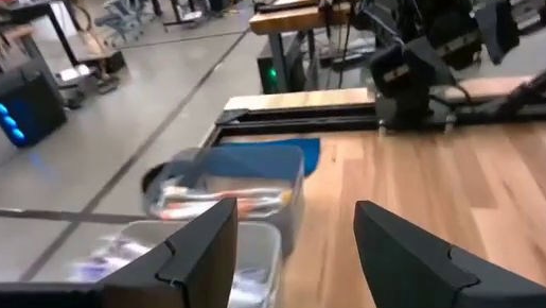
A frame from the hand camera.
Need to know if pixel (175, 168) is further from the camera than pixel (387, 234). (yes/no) Yes.
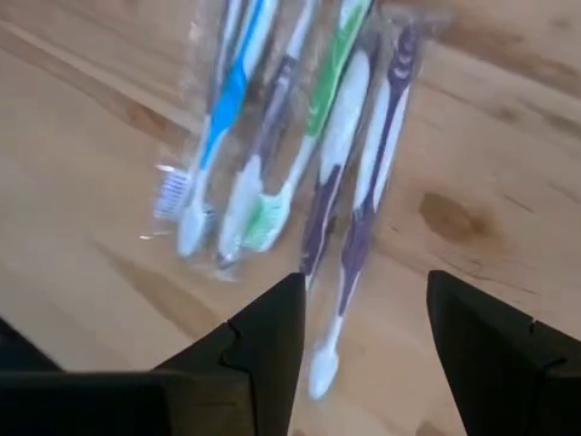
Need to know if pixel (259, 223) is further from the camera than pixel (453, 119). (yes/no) Yes.
